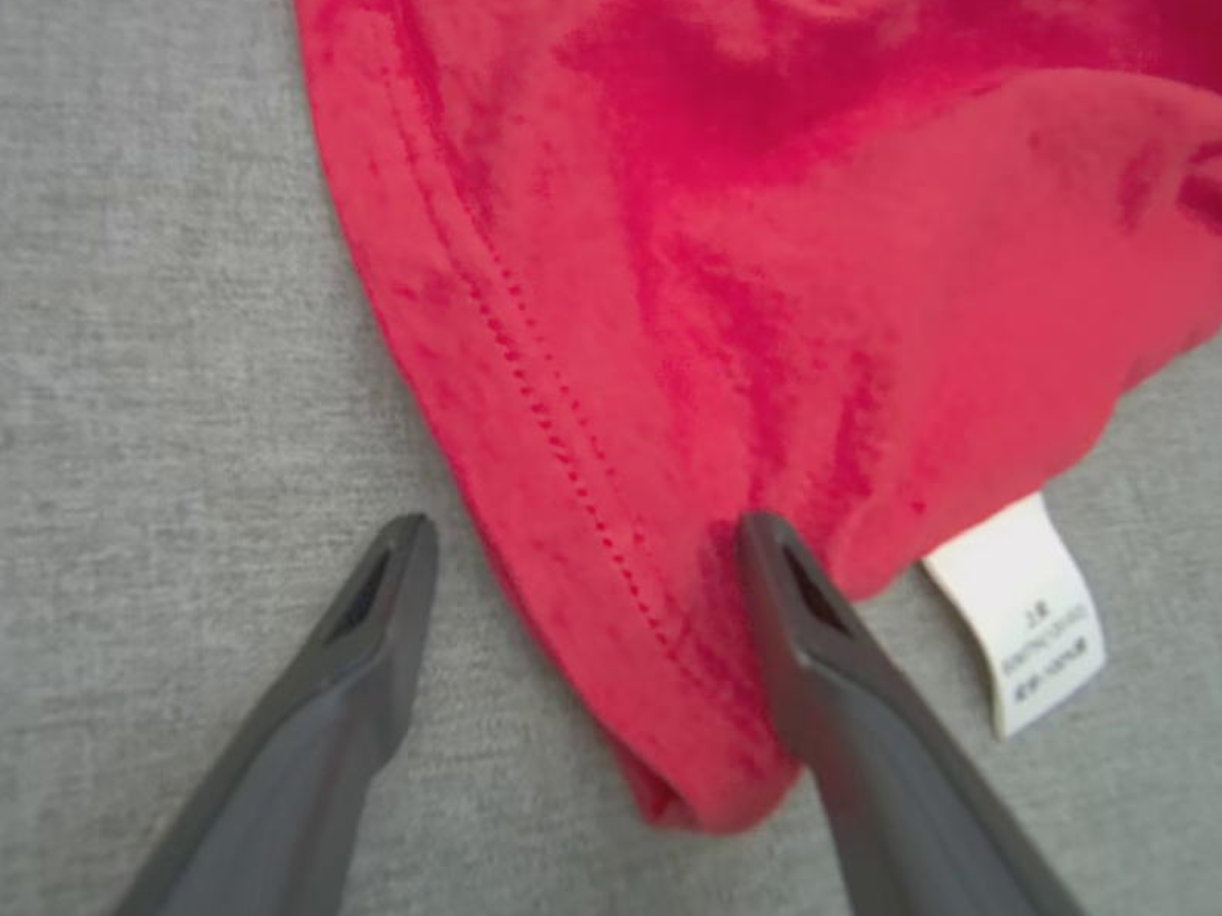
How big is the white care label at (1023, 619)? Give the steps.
Physical size ~ 3.0 cm
Opposite edges: (981, 523), (1061, 703)
Apparent size = sqrt((1061 - 981)**2 + (703 - 523)**2) = 197 px
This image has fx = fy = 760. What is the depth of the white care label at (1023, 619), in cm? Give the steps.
Distance = focal length * physical size / apparent size = 760 * 3.0 / 197 = 11.6 cm
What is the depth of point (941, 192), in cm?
12.0
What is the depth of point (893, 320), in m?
0.110
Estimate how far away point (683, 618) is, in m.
0.097
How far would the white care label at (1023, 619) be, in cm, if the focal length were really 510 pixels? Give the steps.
Distance = focal length * physical size / apparent size = 510 * 3.0 / 197 = 7.8 cm
